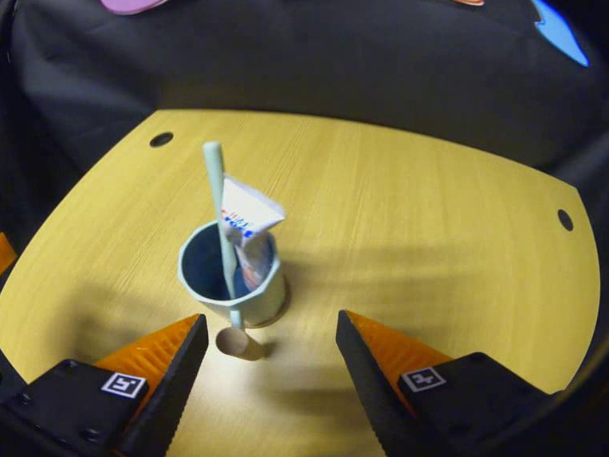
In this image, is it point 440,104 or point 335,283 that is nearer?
point 335,283

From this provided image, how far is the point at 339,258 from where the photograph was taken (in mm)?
333

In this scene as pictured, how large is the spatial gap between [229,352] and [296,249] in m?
0.194

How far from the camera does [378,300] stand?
29.5 cm

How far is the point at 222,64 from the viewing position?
1.349 feet

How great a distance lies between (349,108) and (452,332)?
479 millimetres

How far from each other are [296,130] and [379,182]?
0.741ft

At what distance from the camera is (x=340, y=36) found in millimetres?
319

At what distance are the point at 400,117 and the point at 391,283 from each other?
0.370m

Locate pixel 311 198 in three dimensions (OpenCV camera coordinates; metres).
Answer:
(0.011, -0.053, 0.397)

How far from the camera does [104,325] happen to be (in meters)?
0.256

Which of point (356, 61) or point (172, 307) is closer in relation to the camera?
point (172, 307)

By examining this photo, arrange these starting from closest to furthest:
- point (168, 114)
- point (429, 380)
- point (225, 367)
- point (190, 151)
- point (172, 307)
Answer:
point (429, 380) → point (225, 367) → point (172, 307) → point (190, 151) → point (168, 114)

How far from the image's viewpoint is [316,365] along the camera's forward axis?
24.8cm

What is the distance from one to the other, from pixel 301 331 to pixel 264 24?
1.823 feet

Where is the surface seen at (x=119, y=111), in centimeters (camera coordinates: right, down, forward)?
(-47.7, -35.0, 47.4)

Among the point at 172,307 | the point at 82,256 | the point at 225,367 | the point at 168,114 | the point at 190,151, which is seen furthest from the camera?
the point at 168,114

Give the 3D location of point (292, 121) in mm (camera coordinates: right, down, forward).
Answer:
(-22, -271, 528)

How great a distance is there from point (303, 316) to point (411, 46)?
50.1 cm

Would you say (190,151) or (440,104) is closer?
(440,104)

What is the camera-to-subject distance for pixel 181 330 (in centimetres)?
12.1

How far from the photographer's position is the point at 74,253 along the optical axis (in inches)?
12.80

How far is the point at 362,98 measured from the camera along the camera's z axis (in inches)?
17.13
